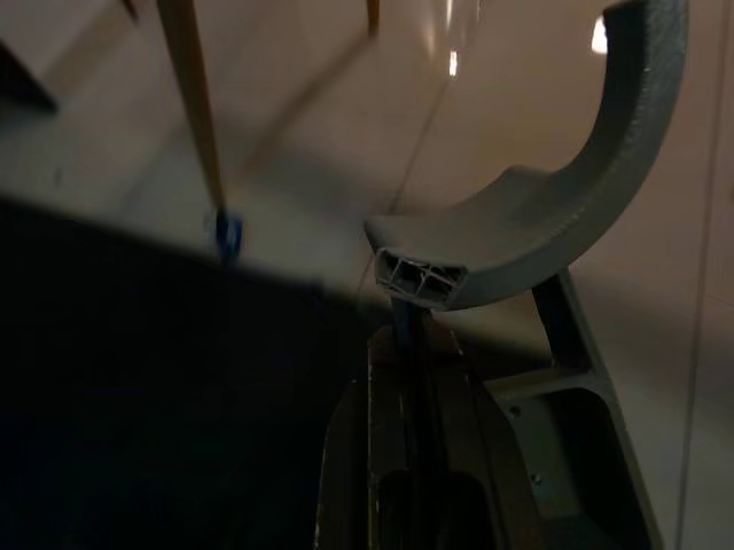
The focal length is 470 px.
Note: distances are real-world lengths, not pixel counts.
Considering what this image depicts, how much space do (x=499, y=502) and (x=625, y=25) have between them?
0.244 feet

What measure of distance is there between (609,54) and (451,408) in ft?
0.211

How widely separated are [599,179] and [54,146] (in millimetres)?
1015

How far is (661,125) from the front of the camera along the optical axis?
0.075m

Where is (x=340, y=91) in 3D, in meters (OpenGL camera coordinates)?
(-0.053, 0.340, -0.885)

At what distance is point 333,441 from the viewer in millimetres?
76

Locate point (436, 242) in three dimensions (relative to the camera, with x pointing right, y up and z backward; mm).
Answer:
(13, 5, -91)

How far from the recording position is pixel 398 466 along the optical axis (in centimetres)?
7.0

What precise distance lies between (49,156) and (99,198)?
0.152m

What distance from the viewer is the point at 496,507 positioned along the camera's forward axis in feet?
0.208

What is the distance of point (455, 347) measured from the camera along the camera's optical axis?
0.088 m

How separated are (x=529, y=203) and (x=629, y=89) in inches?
1.09

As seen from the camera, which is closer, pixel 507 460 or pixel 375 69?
pixel 507 460

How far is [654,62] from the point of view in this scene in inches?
2.82

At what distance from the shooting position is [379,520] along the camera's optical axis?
0.216 feet

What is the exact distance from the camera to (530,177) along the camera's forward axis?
0.354 ft

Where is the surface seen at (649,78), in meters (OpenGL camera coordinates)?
(0.044, 0.030, -0.072)

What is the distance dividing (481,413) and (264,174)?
0.804m

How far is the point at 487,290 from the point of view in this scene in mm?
78
